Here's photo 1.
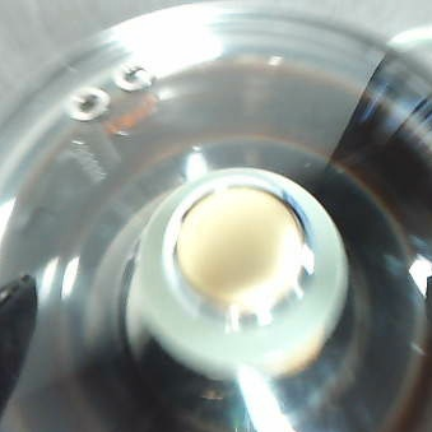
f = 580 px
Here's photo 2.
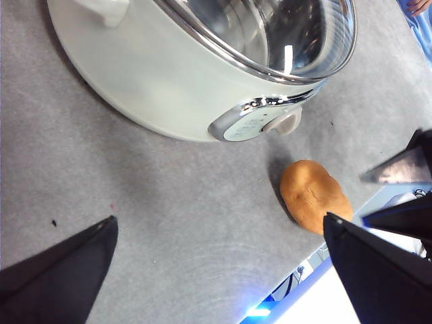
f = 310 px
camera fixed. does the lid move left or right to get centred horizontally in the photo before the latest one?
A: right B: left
A
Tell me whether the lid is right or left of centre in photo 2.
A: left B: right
B
